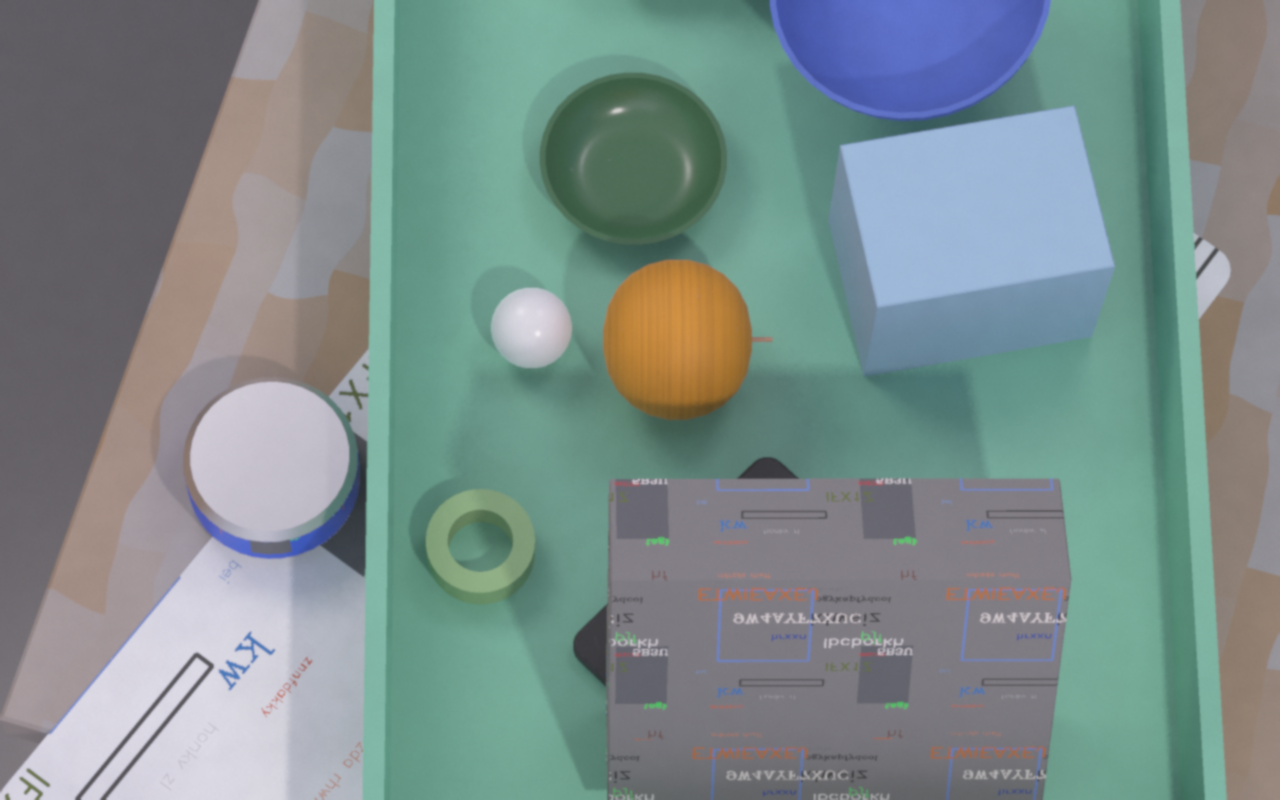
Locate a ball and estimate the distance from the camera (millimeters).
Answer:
[531,328], 2078 millimeters

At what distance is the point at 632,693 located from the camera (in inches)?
76.68

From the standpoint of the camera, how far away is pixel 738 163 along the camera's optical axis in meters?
2.152

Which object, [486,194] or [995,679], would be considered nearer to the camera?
[995,679]

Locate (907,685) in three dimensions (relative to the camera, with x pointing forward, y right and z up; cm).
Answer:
(194.7, 12.3, -13.1)

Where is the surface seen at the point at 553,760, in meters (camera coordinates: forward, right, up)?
(2.041, -0.042, -0.173)

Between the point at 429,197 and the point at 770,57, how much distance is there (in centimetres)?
19.0

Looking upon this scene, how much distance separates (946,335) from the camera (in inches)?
81.86

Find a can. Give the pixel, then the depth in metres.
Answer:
(271, 468), 2.056 metres

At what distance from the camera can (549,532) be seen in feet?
6.828

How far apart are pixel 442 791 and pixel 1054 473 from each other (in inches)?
13.44

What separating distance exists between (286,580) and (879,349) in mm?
311

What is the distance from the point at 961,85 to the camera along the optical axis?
82.88 inches

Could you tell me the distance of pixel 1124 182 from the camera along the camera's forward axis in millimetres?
2153

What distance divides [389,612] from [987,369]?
327 millimetres

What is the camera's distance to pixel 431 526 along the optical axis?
206.1 cm

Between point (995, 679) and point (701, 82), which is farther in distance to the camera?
point (701, 82)

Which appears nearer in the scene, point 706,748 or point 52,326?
point 706,748

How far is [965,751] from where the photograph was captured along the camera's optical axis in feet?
6.500
